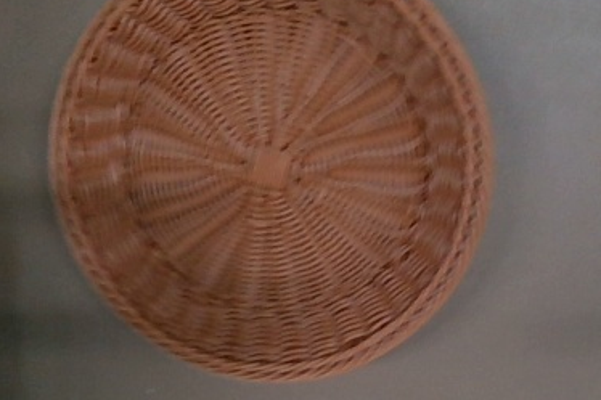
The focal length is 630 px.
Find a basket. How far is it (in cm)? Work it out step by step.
Location: (270, 134)
Endpoints: (52, 156), (490, 156)
Size in the image = 490 - 52 = 438 px
True size ~ 29.1 cm
Distance = focal length * true size / size in the image = 630 * 29.1 / 438 = 41.9 cm
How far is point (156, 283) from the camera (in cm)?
46.9
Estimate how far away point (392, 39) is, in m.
0.404
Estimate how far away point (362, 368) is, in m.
0.502
